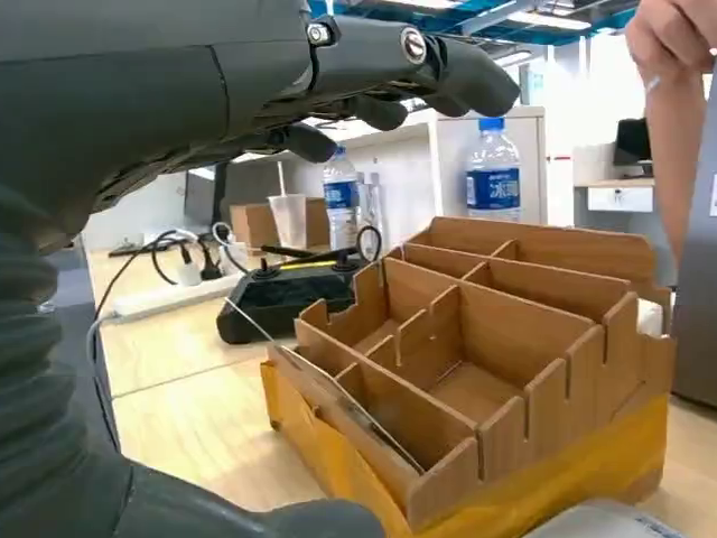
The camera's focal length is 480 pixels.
- the spot at pixel (219, 463) depth value: 33 cm
- depth at the spot at pixel (250, 499): 29 cm
- depth of the spot at pixel (183, 428): 38 cm
